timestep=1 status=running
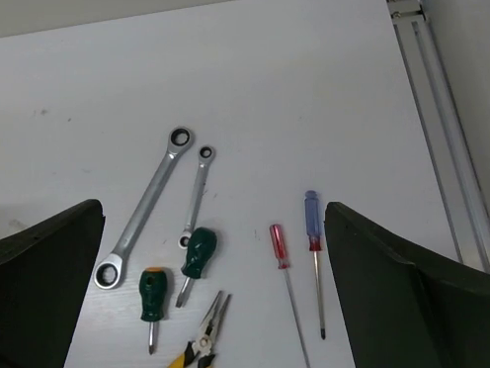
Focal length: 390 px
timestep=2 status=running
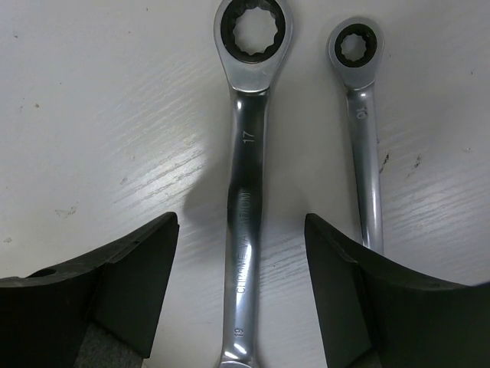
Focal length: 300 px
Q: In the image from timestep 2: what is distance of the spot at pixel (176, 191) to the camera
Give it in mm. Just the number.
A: 154
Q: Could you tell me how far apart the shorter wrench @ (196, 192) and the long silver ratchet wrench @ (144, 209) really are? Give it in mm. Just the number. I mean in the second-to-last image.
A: 72
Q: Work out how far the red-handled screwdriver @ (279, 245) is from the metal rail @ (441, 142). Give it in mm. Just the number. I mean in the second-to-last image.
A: 254
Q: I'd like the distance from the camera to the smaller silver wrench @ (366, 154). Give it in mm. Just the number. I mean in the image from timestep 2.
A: 132
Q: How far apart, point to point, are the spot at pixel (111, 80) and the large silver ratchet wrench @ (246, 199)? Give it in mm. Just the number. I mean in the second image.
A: 85
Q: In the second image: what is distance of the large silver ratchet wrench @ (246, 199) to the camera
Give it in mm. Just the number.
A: 144
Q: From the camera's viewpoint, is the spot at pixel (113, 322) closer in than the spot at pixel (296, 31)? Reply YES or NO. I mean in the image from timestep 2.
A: YES
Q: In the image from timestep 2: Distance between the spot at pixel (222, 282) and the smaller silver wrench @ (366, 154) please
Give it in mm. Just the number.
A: 101
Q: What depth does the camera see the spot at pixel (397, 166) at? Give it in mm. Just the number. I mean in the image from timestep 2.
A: 136
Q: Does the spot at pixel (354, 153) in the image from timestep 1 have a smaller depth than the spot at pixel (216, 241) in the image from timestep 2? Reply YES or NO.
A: NO
